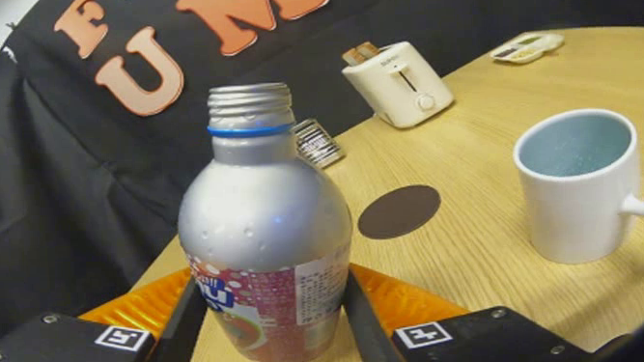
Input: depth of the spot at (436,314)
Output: 10.3 cm
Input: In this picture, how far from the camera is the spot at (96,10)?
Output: 78.5 cm
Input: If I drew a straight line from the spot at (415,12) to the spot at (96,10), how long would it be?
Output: 112.8 cm
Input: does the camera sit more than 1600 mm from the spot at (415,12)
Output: nope
